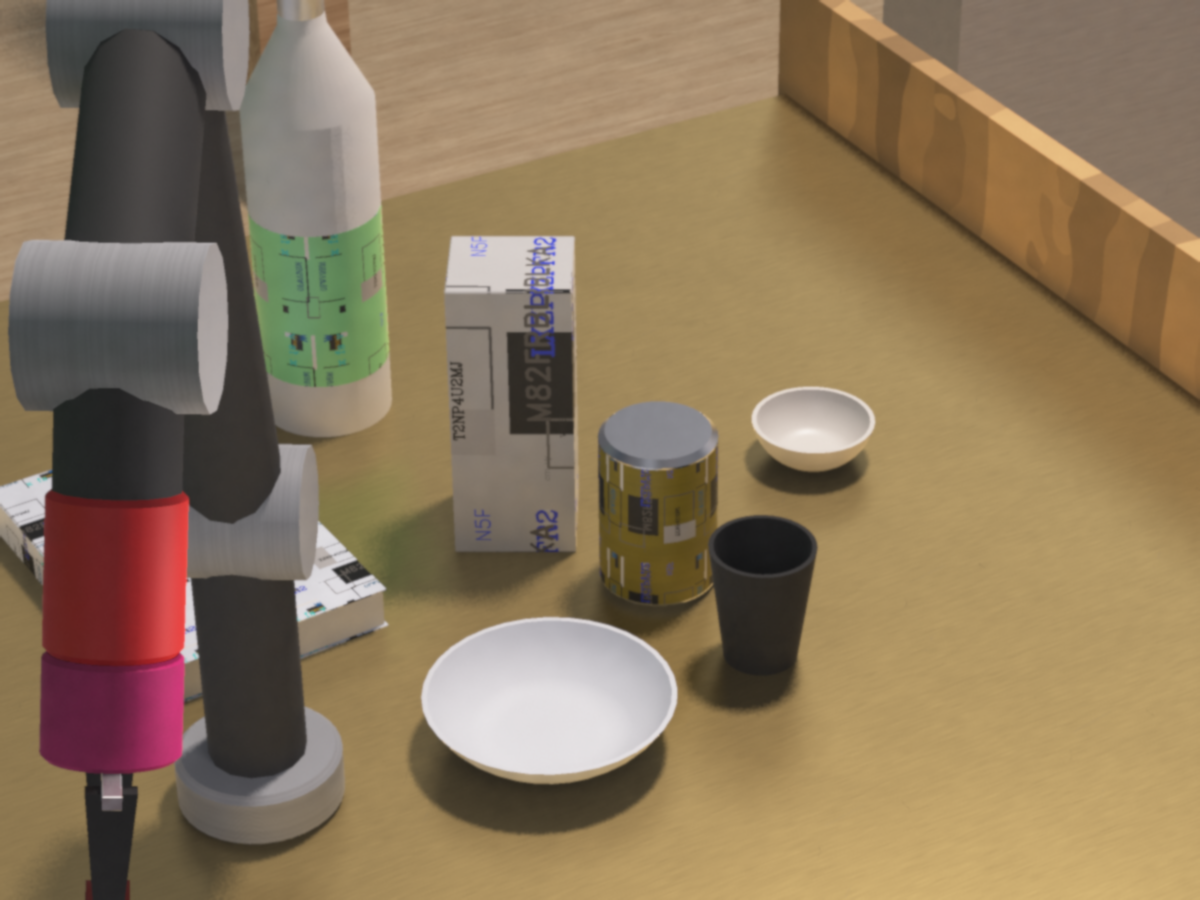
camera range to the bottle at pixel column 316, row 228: 2.00 m.
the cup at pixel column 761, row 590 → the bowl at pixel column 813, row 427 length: 0.29 m.
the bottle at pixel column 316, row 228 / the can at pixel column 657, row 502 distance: 0.31 m.
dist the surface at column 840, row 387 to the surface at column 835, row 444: 0.08 m.
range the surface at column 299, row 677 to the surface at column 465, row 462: 0.26 m.
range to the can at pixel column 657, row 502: 1.87 m.
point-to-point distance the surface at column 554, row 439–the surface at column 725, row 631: 0.17 m.
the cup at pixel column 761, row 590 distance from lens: 1.81 m.
